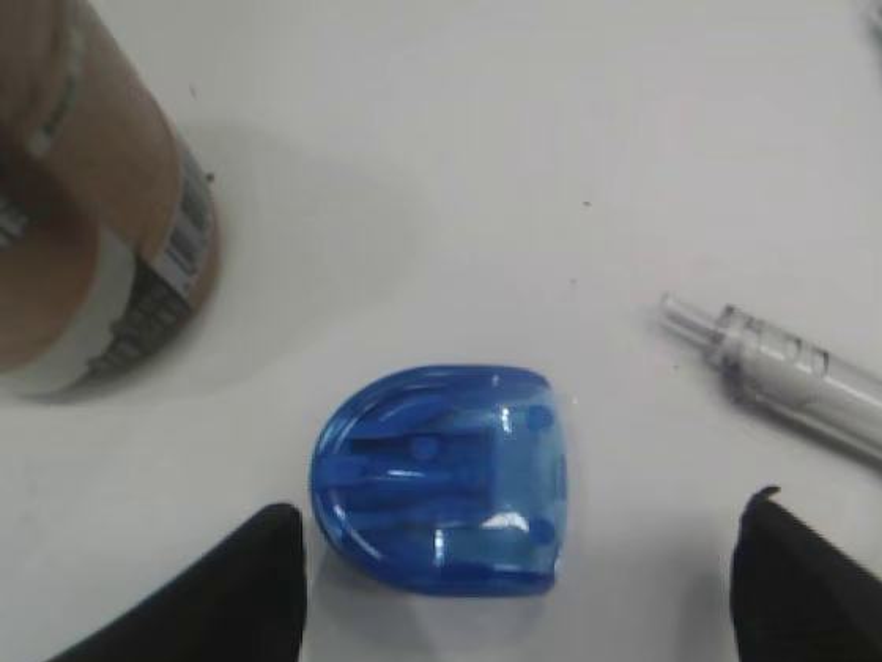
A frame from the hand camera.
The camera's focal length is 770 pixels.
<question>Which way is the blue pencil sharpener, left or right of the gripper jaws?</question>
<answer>left</answer>
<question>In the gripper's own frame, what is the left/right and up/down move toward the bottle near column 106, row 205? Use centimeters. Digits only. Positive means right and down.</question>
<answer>[-6.0, -5.2]</answer>
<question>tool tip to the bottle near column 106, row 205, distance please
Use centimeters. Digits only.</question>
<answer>8.0</answer>
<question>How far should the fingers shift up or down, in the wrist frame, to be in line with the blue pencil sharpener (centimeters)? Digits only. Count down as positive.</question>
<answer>-1.1</answer>
